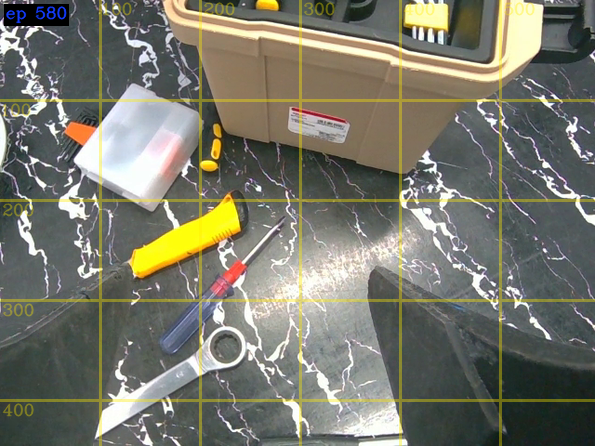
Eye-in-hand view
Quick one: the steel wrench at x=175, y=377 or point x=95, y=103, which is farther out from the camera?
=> point x=95, y=103
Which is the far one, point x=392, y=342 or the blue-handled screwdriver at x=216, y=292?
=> the blue-handled screwdriver at x=216, y=292
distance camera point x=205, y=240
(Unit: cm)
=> 37.2 centimetres
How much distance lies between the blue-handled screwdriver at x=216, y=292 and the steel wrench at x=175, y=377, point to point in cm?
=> 8.1 centimetres
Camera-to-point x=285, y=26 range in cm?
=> 26.2 centimetres
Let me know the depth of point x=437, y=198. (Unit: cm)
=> 41.7 centimetres
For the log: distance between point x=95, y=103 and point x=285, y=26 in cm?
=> 28.6 centimetres
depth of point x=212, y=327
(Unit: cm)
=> 36.1 centimetres
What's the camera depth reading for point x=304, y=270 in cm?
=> 38.4 centimetres
